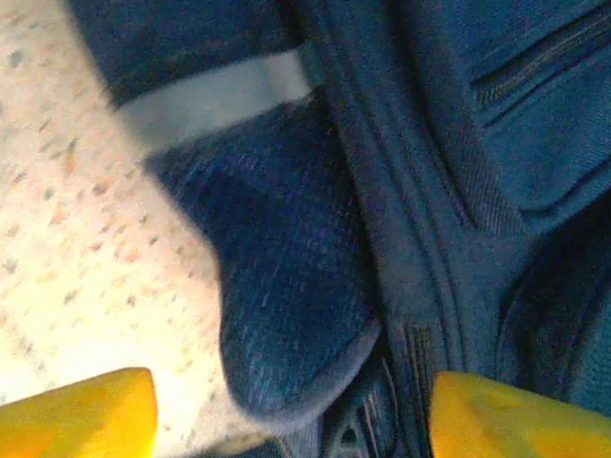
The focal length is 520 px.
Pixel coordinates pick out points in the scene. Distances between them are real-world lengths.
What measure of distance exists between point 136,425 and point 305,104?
0.08 metres

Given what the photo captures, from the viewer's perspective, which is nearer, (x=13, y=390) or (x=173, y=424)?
(x=13, y=390)

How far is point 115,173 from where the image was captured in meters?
0.14

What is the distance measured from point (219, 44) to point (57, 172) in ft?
0.19

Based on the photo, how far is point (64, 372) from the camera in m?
0.14

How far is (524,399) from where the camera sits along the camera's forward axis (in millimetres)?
80

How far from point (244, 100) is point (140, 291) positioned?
0.222ft

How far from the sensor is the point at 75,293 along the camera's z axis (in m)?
0.14

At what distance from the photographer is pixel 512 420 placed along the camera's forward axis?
0.241 ft

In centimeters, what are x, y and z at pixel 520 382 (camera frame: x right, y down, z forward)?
(6.7, 4.7, 16.3)

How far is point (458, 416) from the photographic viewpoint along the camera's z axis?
0.272 feet

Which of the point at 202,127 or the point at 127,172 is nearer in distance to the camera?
the point at 202,127

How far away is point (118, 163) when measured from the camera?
0.14 metres

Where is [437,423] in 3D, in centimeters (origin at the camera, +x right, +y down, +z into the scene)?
(2.4, 3.5, 9.4)

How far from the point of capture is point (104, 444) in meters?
0.07

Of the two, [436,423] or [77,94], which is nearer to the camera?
[436,423]

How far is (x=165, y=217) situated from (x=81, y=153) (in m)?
0.03
